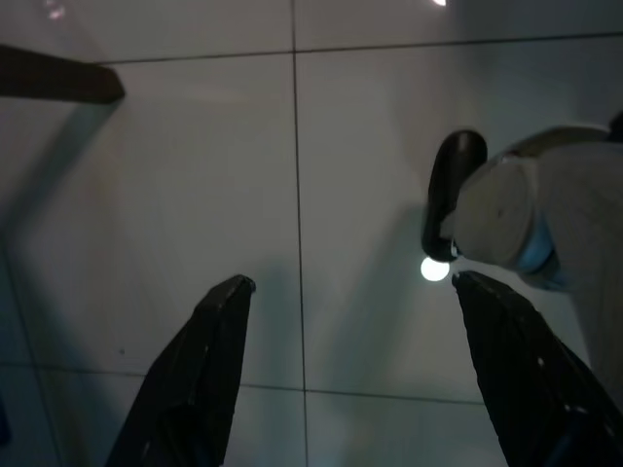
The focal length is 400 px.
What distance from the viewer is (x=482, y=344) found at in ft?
0.314

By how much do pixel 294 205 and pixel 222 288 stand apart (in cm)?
53.0

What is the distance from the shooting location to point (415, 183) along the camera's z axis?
59.6cm

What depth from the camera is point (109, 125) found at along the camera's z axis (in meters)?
0.646

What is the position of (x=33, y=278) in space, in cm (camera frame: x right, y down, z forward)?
(-59.4, 9.9, 83.1)

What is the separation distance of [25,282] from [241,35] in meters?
0.696

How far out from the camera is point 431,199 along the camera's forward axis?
1.857ft

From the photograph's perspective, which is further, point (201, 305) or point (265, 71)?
point (265, 71)

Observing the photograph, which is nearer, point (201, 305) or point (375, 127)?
point (201, 305)

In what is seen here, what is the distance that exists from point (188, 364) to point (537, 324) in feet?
0.227

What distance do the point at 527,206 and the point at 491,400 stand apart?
15.1 centimetres

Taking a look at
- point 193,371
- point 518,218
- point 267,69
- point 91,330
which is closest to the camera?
point 193,371

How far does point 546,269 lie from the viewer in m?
0.215

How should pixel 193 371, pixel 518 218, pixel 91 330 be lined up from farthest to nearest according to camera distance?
pixel 91 330, pixel 518 218, pixel 193 371

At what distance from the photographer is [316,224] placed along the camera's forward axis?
0.630 meters

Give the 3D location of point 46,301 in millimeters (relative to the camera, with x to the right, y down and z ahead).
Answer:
(-569, 147, 833)

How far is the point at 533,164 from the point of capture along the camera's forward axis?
0.211 meters

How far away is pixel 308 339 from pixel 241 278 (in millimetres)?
616

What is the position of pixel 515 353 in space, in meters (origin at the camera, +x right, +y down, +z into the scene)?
(0.041, 0.025, 0.080)

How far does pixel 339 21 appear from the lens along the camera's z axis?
53.8 centimetres

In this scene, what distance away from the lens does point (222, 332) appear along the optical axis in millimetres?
85

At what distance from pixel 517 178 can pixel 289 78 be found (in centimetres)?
42.3

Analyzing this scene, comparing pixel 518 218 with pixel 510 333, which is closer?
pixel 510 333
